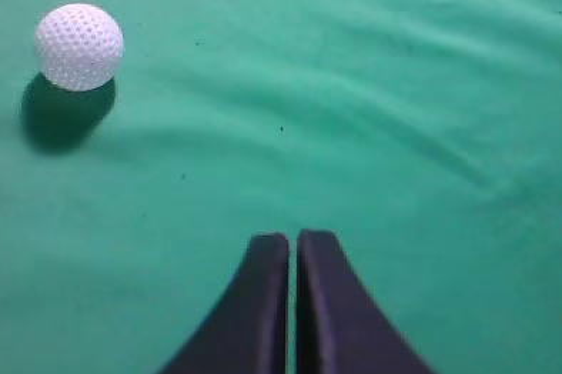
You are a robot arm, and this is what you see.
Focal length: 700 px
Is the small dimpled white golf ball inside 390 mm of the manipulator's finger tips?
yes

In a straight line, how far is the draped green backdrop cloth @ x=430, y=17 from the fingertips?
292 mm

